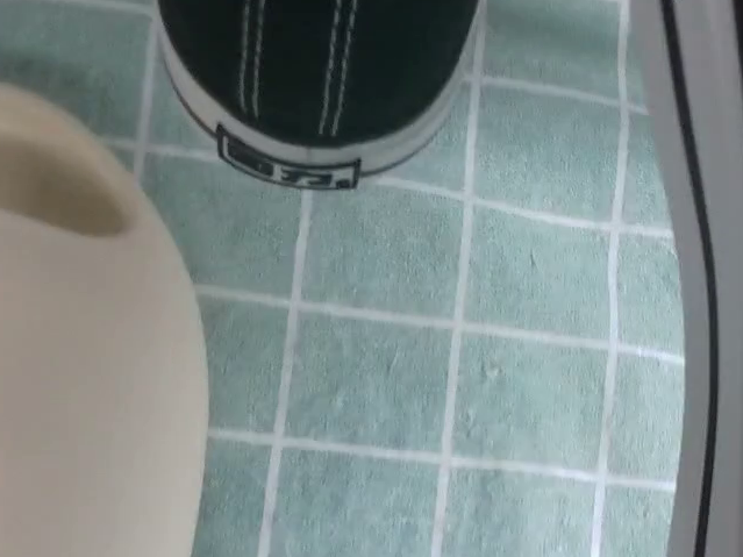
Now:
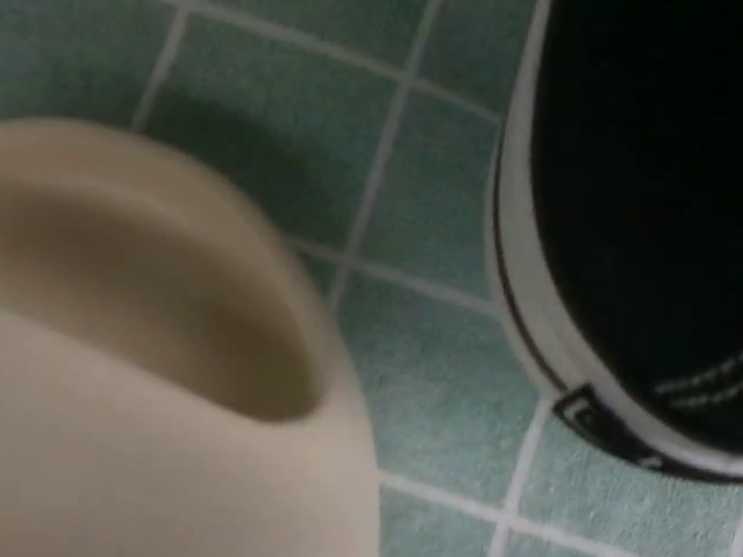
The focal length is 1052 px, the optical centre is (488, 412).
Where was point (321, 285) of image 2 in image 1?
[126, 164]
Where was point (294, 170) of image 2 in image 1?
[92, 90]
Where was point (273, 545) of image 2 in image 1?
[119, 310]
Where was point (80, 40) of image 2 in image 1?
out of view
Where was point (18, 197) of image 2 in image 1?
out of view
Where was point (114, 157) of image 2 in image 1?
out of view
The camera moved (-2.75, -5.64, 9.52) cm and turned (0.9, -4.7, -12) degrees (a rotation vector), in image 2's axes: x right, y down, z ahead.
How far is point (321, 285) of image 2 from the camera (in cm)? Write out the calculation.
Same point in image 1: (126, 164)
Lens distortion: small
Corrected for the turn = (126, 164) rotated by (-0.9, 4.7, 12) degrees = (276, 127)
Disparity in y = 127 - 285 = -158 px
Pixels from centre = 127 - 412 = -285 px
Depth = (focal length * move down - pixels from centre * move ahead) / disparity = (1052 * (-5.64) - (-285) * 9.52) / (-158) = (-5933.28 - (-2713.2)) / (-158) = -3220.08 / (-158) = 20.4 cm
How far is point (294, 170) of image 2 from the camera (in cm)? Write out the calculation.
Same point in image 1: (92, 90)
Lens distortion: small
Corrected for the turn = (92, 90) rotated by (-0.9, 4.7, 12) degrees = (260, 51)
Disparity in y = 51 - 170 = -119 px
Pixels from centre = 51 - 412 = -361 px
Depth = (focal length * move down - pixels from centre * move ahead) / disparity = (1052 * (-5.64) - (-361) * 9.52) / (-119) = (-5933.28 - (-3436.72)) / (-119) = -2496.56 / (-119) = 21.0 cm
